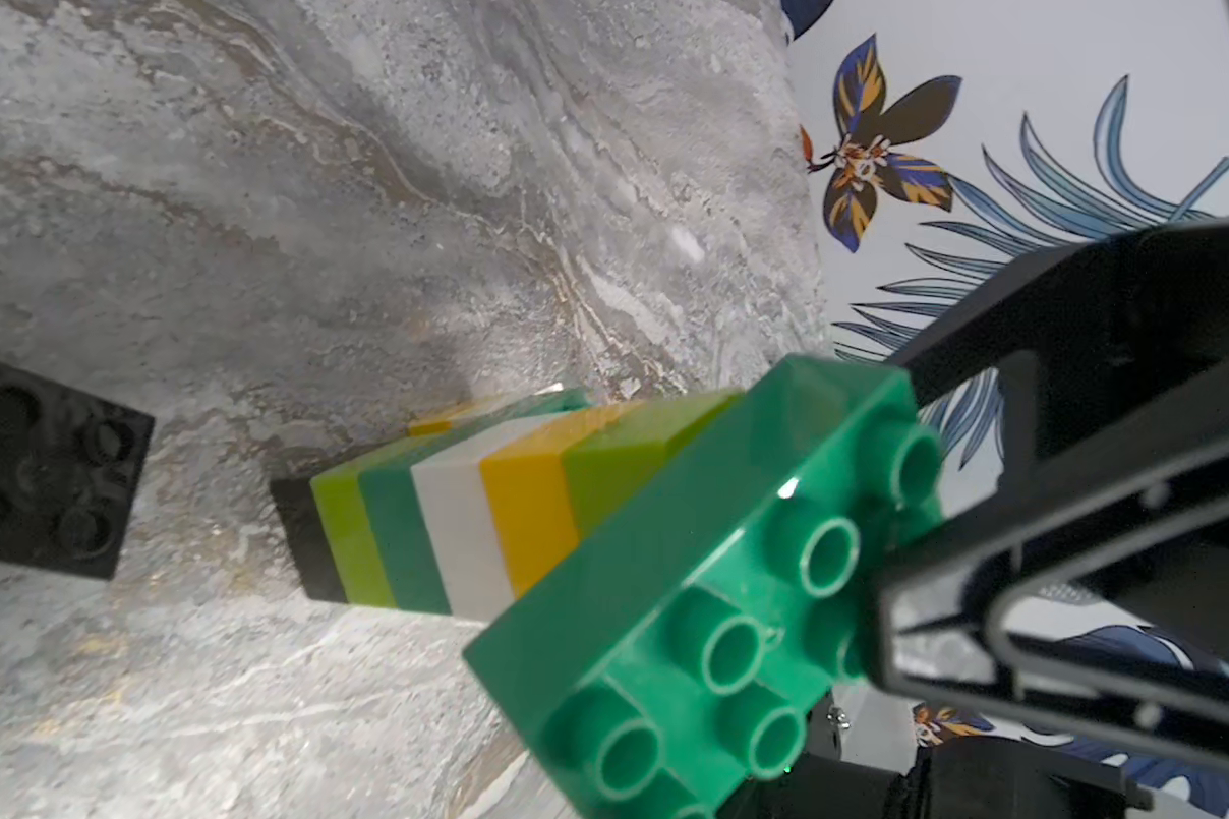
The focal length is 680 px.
**Question:** Reading the image line by line, starting at the top like a page of text, which of the loose black lego brick @ column 20, row 467 or the long dark green brick @ column 708, row 609 comes later?
**Answer:** the long dark green brick

**Question:** If this image were split down the middle into two tiles, which tile would hold the loose black lego brick @ column 20, row 467, left or right?
**Answer:** left

**Question:** If the wrist camera rolled 180 degrees about its lens axis, on which side of the loose black lego brick @ column 20, row 467 would the long dark green brick @ column 708, row 609 appear, right or left?
**Answer:** left

**Question:** Advising a photographer using on-camera flash on two matching objects: which risks being overexposed, the loose black lego brick @ column 20, row 467 or the long dark green brick @ column 708, row 609?
**Answer:** the long dark green brick

